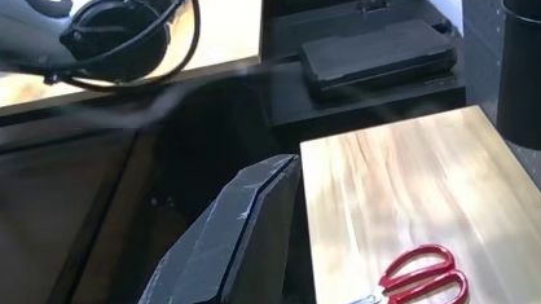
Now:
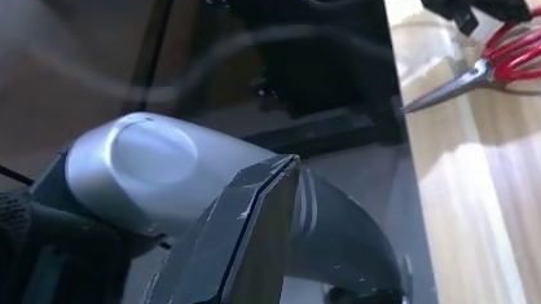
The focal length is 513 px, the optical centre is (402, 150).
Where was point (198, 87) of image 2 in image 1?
[130, 278]
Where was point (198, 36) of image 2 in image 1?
[136, 228]
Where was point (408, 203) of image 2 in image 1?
out of view
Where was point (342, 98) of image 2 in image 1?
hidden
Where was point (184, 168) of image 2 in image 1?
out of view
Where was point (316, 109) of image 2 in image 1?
hidden
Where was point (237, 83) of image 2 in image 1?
hidden
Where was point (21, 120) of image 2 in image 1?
out of view
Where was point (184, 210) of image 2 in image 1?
out of view
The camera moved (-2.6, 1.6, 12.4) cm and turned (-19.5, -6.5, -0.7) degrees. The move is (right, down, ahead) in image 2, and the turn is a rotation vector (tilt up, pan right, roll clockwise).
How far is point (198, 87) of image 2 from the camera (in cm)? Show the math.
Match in image 1: (130, 278)
Lens distortion: small
With the camera's turn undone = (130, 278) rotated by (19.5, 6.5, 0.7) degrees = (206, 96)
Parallax in y = 96 − 87 = 9 px, too small to triangulate
Depth by eye ≈ 138.9 cm
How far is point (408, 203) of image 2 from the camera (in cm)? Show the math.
Match in image 1: out of view, so can't triangulate
Depth by eye ≈ 107.0 cm
